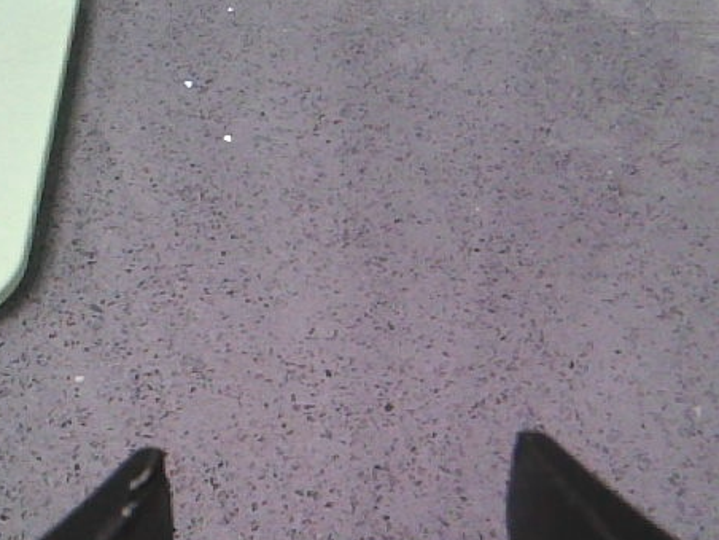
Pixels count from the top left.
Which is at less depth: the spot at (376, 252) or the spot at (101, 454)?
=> The spot at (101, 454), by the look of it.
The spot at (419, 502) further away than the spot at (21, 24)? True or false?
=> false
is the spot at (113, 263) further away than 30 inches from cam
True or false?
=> false
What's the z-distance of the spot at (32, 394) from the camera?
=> Depth: 11.5 inches.
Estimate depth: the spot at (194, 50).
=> That's 16.9 inches.
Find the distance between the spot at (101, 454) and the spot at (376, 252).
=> About 5.5 inches apart.
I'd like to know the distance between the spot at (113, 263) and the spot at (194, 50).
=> My estimate is 6.0 inches.
